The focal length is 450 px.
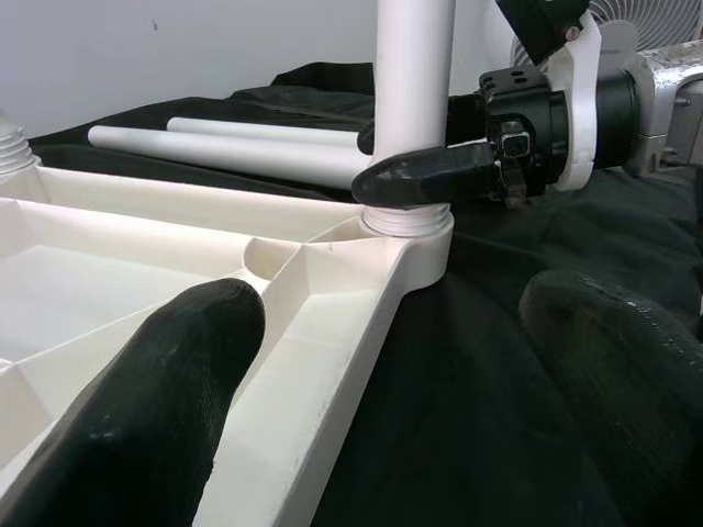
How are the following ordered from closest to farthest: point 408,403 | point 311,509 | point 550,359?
point 550,359, point 311,509, point 408,403

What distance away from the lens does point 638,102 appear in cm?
19.5

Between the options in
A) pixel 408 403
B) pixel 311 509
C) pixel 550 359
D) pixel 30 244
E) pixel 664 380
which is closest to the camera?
pixel 664 380

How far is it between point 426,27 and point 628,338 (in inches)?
7.26

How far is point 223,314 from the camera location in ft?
0.269

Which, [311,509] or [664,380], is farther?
[311,509]

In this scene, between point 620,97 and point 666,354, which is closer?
point 666,354

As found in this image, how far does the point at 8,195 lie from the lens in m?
0.302

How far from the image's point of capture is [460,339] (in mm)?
238

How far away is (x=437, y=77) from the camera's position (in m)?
0.219

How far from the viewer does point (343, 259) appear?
0.791 feet

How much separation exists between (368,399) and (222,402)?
136mm

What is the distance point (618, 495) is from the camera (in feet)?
0.241

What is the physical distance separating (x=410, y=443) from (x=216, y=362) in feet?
0.453

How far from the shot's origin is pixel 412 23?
208 mm

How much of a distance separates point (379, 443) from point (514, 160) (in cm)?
13.8

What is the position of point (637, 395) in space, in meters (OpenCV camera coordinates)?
(0.043, 0.021, 0.068)

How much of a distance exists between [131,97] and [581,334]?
62.0 centimetres

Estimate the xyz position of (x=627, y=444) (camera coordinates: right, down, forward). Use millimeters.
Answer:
(42, 28, 69)

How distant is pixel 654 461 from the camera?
64mm

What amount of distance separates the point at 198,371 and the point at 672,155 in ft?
0.719

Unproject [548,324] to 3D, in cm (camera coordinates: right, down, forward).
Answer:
(4.0, 1.3, 9.2)
